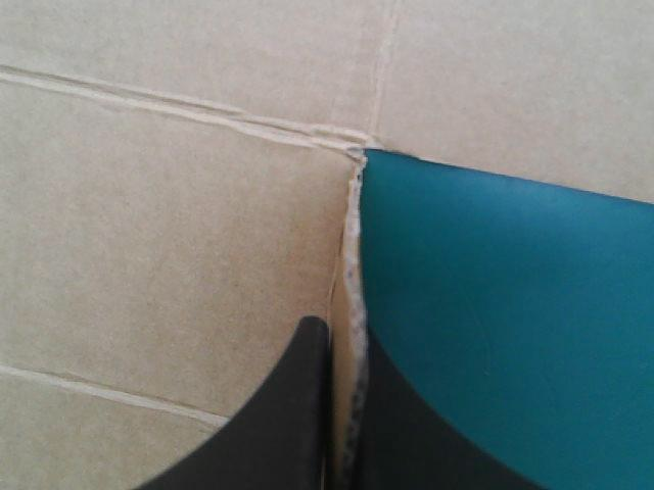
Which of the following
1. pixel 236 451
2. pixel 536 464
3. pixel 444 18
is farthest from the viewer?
pixel 536 464

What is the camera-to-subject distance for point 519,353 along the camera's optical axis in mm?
145

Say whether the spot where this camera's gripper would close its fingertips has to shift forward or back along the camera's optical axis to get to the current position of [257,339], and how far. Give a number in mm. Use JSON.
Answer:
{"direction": "forward", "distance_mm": 33}

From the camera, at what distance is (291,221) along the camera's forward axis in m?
0.14

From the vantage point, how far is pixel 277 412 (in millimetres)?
79

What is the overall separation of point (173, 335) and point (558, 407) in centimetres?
11.8

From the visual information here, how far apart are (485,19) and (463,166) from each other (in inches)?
1.40

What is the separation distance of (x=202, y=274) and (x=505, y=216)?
88mm

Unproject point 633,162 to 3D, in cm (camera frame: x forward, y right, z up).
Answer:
(12.6, 7.6, 1.4)

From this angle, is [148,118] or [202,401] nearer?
[148,118]

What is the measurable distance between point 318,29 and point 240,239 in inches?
2.41

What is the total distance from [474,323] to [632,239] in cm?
4.6

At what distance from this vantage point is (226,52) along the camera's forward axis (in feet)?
0.43

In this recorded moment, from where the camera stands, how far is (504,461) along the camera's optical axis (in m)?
0.15

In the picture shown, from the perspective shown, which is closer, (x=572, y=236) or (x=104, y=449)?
(x=572, y=236)

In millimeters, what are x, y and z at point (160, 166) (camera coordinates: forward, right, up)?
(143, -47, 15)

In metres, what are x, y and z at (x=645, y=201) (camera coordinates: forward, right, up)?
(0.129, 0.081, 0.005)

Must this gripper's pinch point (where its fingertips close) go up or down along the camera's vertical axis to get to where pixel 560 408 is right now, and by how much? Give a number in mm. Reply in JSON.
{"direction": "down", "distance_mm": 23}

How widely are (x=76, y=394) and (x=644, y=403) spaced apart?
176 millimetres

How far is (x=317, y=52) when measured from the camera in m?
0.13

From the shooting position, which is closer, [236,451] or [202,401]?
[236,451]

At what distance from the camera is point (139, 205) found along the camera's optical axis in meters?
0.15

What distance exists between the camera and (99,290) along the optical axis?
0.16 metres

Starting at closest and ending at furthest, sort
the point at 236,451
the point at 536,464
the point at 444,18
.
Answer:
the point at 236,451, the point at 444,18, the point at 536,464

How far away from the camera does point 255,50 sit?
5.12 inches

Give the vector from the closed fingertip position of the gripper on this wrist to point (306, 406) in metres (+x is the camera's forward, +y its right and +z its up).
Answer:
(-0.042, -0.005, 0.003)

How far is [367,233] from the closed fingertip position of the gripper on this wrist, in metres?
0.04
